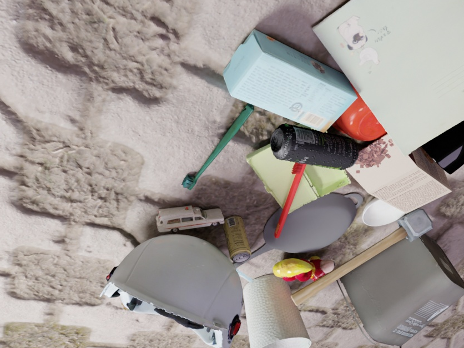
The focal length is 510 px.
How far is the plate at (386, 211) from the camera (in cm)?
101.8
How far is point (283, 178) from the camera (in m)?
0.840
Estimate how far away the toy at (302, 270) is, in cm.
109.7
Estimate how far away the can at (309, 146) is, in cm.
76.1
